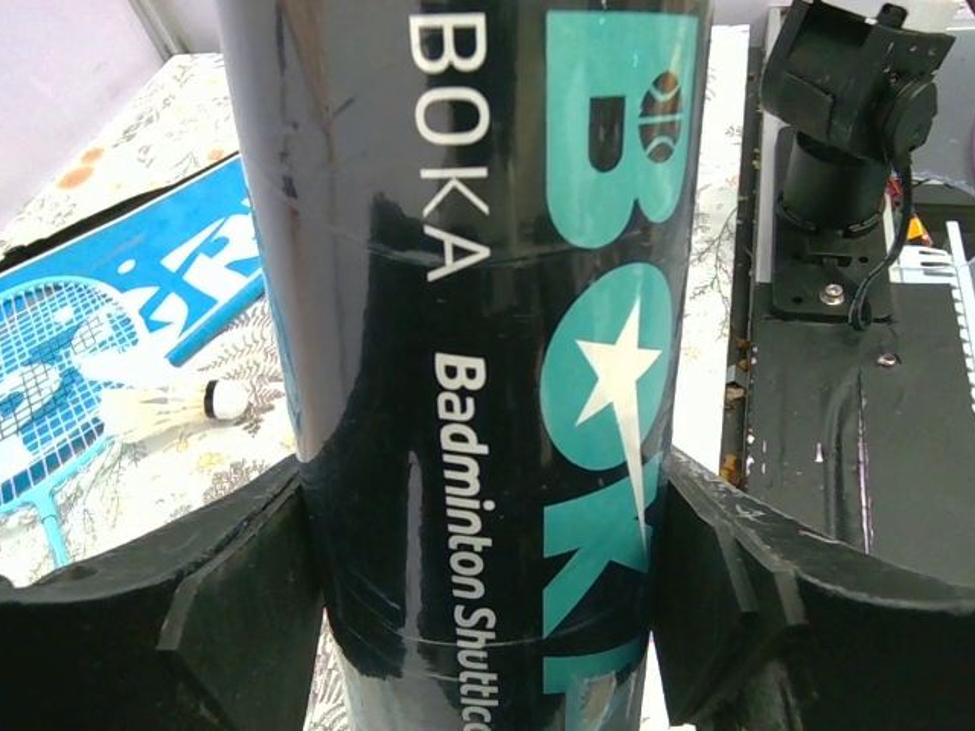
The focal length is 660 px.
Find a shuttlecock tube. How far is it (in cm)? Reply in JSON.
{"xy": [465, 130], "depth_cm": 6.5}
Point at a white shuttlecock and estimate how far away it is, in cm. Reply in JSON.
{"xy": [142, 411], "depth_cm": 42.0}
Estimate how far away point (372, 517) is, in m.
0.090
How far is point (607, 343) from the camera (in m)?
0.079
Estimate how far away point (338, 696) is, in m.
0.330
